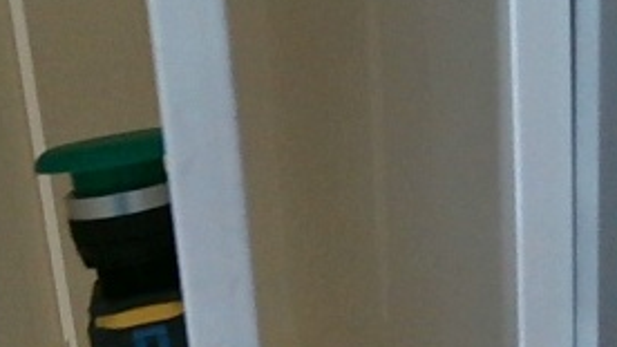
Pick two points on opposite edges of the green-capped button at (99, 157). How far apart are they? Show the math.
Actual span ≈ 1.3 cm
Opposite edges: (96, 137), (106, 192)
Apparent span = √((106 − 96)² + (192 − 137)²) = 56 px
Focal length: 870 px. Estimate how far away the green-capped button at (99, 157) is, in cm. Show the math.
Distance = focal length × actual span / apparent span = 870 × 1.3 / 56 = 20.2 cm
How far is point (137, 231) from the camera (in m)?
0.21
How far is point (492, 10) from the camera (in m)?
0.18
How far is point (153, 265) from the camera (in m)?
0.21
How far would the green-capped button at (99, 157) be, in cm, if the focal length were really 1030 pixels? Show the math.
Distance = focal length × actual span / apparent span = 1030 × 1.3 / 56 = 23.9 cm
